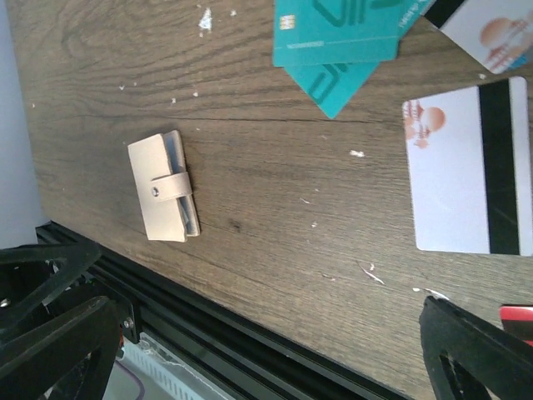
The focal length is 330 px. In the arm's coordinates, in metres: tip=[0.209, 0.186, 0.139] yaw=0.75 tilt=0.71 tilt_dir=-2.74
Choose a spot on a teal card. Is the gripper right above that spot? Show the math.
Teal card: pixel (317, 32)
Going straight down, the gripper lands at: (407, 223)
Offset right in the picture ≈ -0.062 m
Offset up in the picture ≈ 0.114 m
Picture right, in the arm's axes = (cos(yaw), sin(yaw)) = (cos(0.75), sin(0.75)) = (0.732, 0.682)
Picture up, in the arm's axes = (-sin(yaw), cos(yaw)) = (-0.682, 0.732)
Move = offset right × picture right + offset up × picture up = -0.062 × (0.732, 0.682) + 0.114 × (-0.682, 0.732) = (-0.123, 0.041) m
Target = tip + move = (0.209, 0.186) + (-0.123, 0.041) = (0.086, 0.227) m
Distance to move = √((-0.123)² + 0.041²) = 0.130 m
Lined up (within 0.02 m)? 0.130 ≥ 0.02, so no
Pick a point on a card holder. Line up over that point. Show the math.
Card holder: pixel (158, 156)
Going straight down, the gripper lands at: (407, 223)
Offset right in the picture ≈ -0.223 m
Offset up in the picture ≈ 0.030 m
Picture right, in the arm's axes = (cos(yaw), sin(yaw)) = (cos(0.75), sin(0.75)) = (0.732, 0.682)
Picture up, in the arm's axes = (-sin(yaw), cos(yaw)) = (-0.682, 0.732)
Move = offset right × picture right + offset up × picture up = -0.223 × (0.732, 0.682) + 0.030 × (-0.682, 0.732) = (-0.184, -0.130) m
Target = tip + move = (0.209, 0.186) + (-0.184, -0.130) = (0.025, 0.056) m
Distance to move = √((-0.184)² + (-0.130)²) = 0.225 m
Lined up before moving (within 0.02 m)? 0.225 ≥ 0.02, so no
